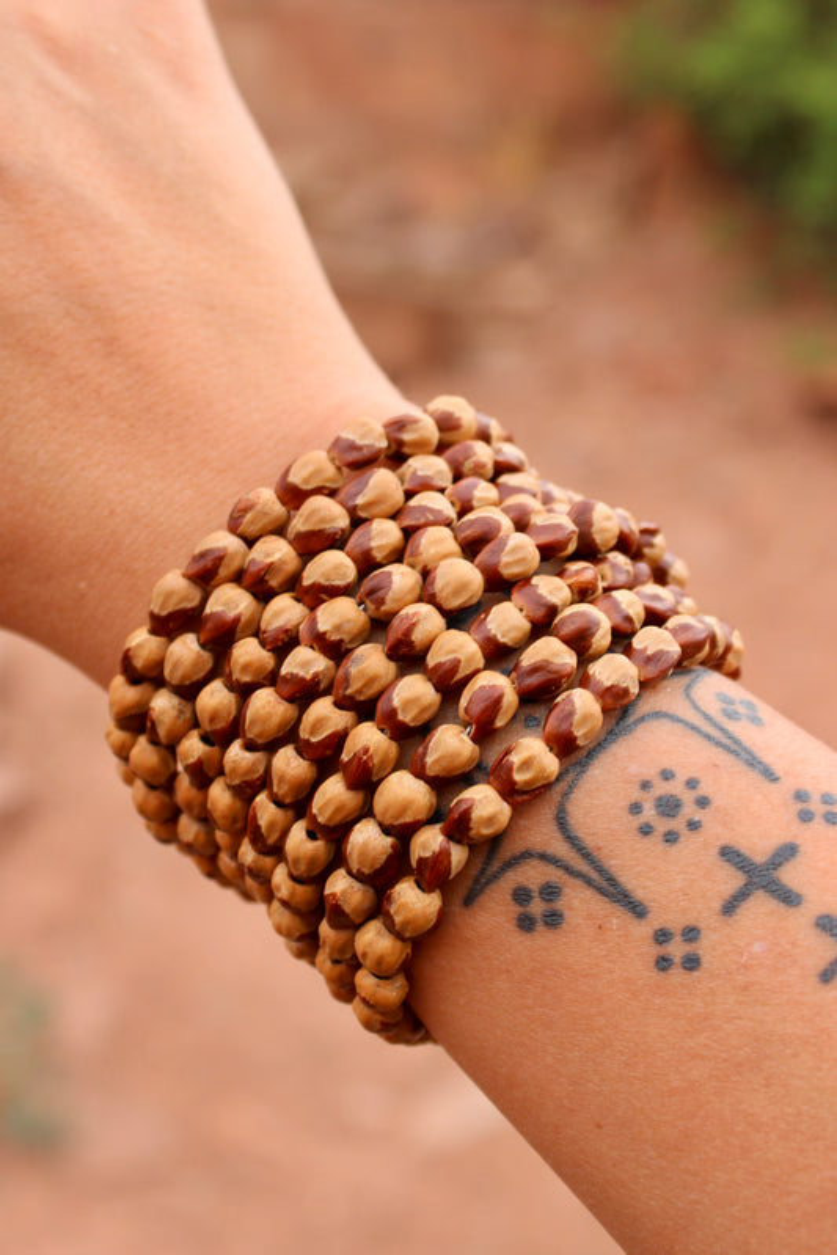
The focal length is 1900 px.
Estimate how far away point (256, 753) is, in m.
0.226
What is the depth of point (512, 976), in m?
0.213
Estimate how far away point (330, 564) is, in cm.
22.7
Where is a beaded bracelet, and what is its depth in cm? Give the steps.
Position in the image: (371, 674)
Edges: (197, 863), (578, 495)
Apparent size = √((578 - 197)² + (863 - 495)²) = 530 px
True size ≈ 6.3 cm
Depth = focal length × true size / apparent size = 1900 × 6.3 / 530 = 22.6 cm
